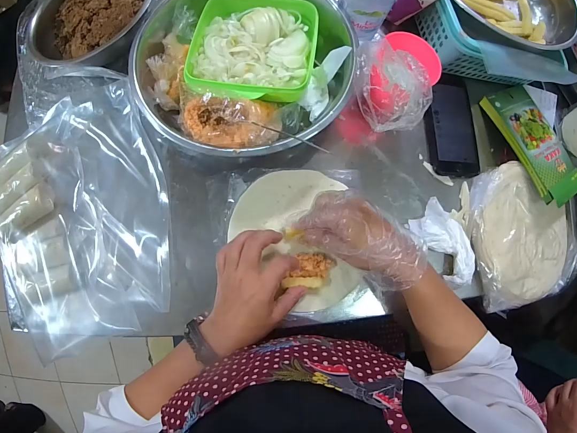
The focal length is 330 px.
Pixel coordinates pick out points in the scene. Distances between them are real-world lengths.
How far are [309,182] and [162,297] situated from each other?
0.737ft

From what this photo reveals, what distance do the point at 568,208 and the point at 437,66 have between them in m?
0.362

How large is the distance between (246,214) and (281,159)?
7.9 cm

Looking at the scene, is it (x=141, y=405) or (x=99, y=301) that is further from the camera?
(x=99, y=301)

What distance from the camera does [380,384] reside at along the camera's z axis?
23.7cm

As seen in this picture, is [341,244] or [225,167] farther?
[225,167]

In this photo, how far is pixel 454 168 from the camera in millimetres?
411

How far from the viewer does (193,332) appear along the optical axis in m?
0.334

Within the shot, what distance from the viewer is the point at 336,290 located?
0.384 m

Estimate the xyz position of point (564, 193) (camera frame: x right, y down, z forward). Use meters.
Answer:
(0.410, -0.037, 0.360)

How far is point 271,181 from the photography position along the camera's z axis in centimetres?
39.6

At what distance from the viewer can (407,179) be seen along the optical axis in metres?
0.412

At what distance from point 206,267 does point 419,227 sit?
0.888 feet

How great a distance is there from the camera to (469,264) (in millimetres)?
384

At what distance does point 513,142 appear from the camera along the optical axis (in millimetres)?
399

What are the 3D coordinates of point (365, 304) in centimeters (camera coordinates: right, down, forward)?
(9.6, 10.8, 38.9)

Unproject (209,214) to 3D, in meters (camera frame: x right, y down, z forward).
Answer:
(-0.095, -0.002, 0.389)

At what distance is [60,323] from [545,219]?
2.320ft

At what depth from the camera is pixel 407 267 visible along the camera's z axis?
31.4 centimetres

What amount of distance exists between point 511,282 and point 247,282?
0.365m
